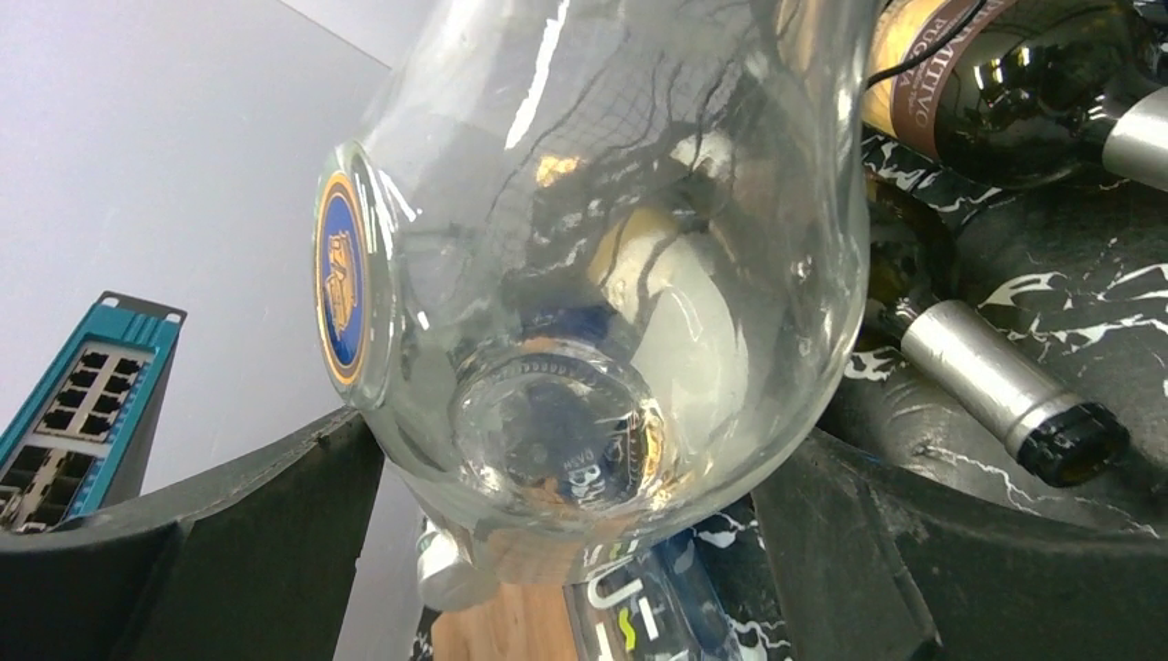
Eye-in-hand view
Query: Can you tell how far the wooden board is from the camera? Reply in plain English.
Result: Measured from the camera, the wooden board is 0.441 m away.
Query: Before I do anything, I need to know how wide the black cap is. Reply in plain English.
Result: The breadth of the black cap is about 0.027 m.
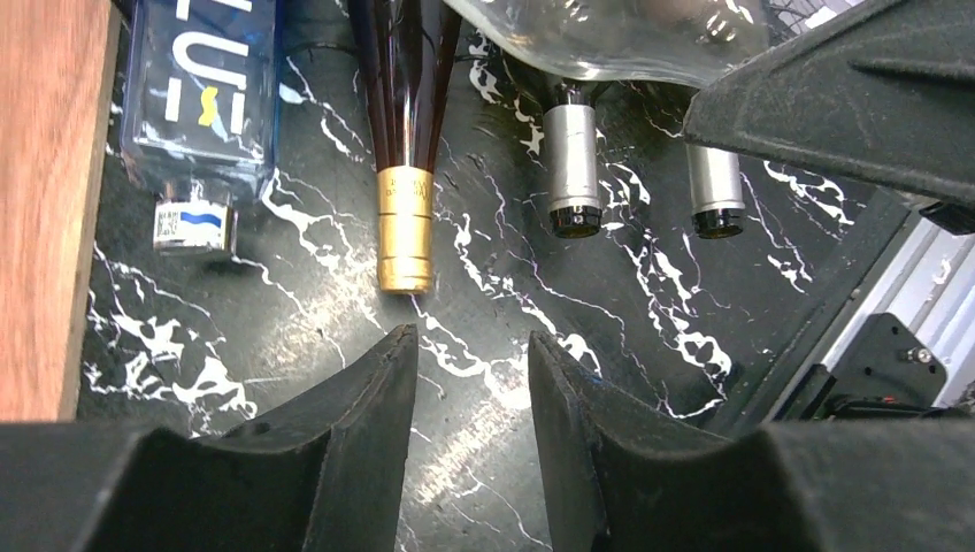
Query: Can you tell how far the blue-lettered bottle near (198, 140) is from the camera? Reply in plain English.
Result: Measured from the camera, the blue-lettered bottle near (198, 140) is 0.210 m away.
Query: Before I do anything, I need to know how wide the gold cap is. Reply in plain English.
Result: The breadth of the gold cap is about 0.027 m.
